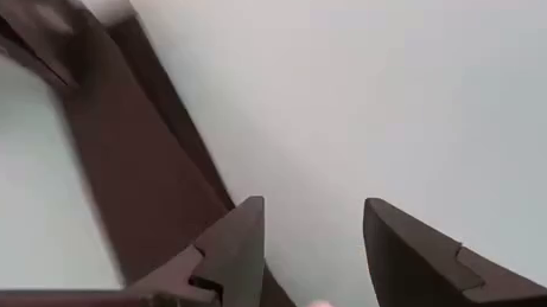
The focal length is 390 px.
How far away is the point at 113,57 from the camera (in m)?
0.233

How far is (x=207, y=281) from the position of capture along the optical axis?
0.061 meters

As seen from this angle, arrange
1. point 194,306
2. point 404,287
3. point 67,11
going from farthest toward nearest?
point 67,11 > point 404,287 > point 194,306

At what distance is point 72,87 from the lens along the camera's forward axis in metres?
0.230

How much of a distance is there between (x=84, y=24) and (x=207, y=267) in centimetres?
22.1

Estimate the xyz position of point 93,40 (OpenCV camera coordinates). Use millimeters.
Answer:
(-110, -69, 233)

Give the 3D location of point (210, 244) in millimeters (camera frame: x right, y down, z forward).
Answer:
(-12, 18, 74)

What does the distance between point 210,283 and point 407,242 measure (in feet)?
0.128

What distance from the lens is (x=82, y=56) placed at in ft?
0.764

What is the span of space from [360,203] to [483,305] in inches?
5.68

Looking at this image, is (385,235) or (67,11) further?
(67,11)

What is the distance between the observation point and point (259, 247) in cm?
9.0

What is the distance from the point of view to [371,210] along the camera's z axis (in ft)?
0.308

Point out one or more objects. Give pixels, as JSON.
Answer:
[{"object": "towel", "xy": [129, 171]}]

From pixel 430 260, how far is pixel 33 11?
23.3cm

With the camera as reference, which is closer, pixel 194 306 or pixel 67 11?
pixel 194 306

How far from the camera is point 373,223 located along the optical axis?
0.092m

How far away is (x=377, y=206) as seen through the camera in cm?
9.5
